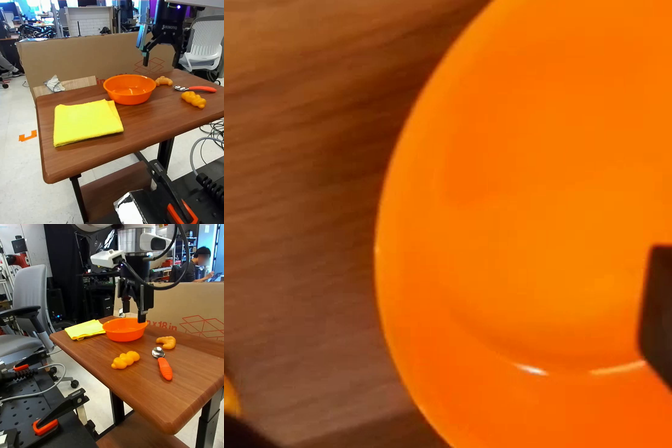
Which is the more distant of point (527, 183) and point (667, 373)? Point (527, 183)
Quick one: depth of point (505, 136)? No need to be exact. 26 cm
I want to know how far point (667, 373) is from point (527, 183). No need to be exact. 11 cm
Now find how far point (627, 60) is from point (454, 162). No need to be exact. 6 cm
